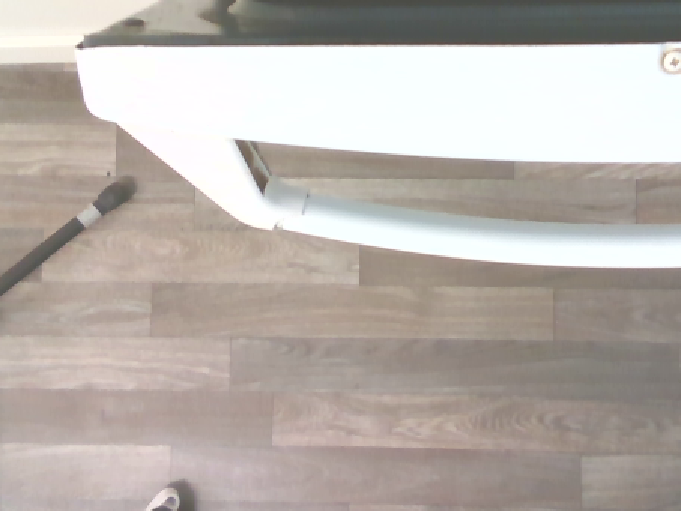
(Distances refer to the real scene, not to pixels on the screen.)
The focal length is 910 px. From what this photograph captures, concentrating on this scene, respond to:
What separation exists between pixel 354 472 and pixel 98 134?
52.1cm

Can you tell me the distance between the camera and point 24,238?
3.793ft

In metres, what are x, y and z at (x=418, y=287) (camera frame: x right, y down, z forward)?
(0.094, 0.039, 1.098)

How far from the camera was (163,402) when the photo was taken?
112.7cm

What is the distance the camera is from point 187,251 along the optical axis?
113.0 centimetres

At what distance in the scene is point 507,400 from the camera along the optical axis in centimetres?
108.3

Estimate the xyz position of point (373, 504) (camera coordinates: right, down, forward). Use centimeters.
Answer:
(4.0, 29.4, 109.4)

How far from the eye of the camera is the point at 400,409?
3.593 ft

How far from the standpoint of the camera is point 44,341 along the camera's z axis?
1146 mm

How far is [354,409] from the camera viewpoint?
3.614ft

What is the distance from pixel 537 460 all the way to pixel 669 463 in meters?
0.151

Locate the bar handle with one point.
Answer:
[569,236]

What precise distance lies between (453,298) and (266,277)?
0.228 metres

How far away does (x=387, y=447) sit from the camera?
1.095 metres

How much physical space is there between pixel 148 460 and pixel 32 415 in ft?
0.505
